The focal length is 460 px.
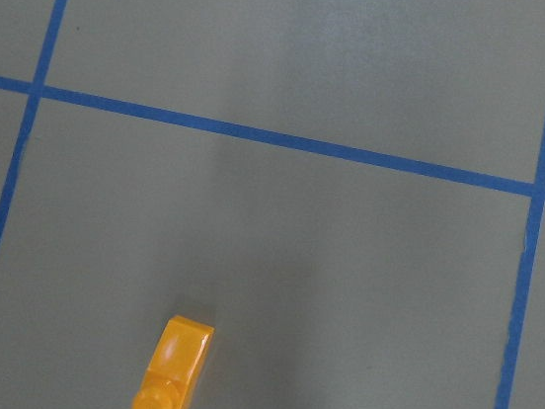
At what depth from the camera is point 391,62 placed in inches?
13.84

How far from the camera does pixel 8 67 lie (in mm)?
374

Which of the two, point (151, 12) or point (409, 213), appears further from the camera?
point (151, 12)

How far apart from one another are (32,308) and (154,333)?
99 mm

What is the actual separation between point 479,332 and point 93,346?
289mm

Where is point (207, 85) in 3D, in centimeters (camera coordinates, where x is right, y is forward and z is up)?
(-5.1, 36.1, 9.5)

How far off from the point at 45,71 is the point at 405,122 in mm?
291

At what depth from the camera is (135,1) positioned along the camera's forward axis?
14.56 inches

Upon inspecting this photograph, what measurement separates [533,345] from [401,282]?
0.10 meters

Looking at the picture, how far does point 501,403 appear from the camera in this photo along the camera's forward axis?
33.1 cm

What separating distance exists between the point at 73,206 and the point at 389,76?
0.27 meters

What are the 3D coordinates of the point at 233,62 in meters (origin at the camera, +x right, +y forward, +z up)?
(-0.031, 0.361, 0.113)

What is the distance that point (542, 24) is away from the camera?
345mm

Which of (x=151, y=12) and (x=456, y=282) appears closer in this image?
(x=456, y=282)

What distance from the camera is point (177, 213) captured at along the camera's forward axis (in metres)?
0.36

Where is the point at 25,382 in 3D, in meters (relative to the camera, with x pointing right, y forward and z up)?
(-0.189, 0.357, -0.137)

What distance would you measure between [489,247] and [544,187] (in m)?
0.06

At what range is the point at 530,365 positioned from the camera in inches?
13.03

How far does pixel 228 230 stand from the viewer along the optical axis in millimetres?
353

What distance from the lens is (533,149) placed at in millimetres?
340
